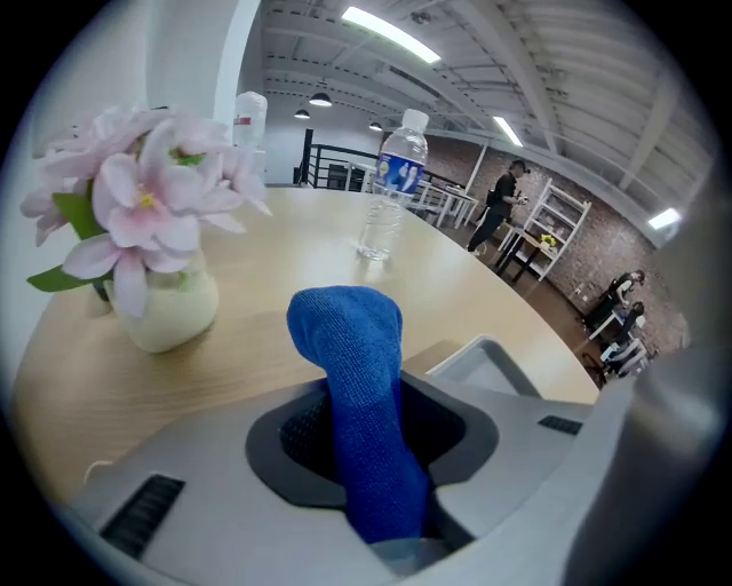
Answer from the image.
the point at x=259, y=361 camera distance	5.1in
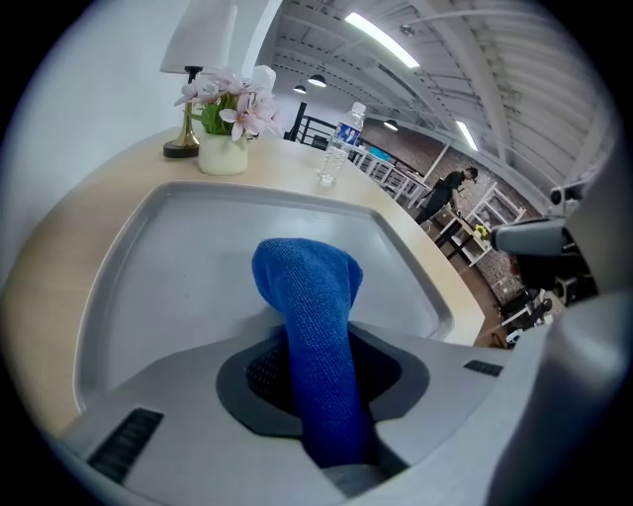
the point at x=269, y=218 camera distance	7.5in
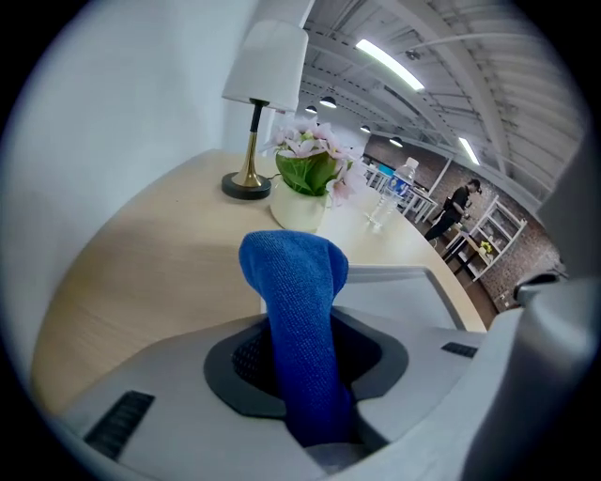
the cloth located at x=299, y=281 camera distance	3.1in
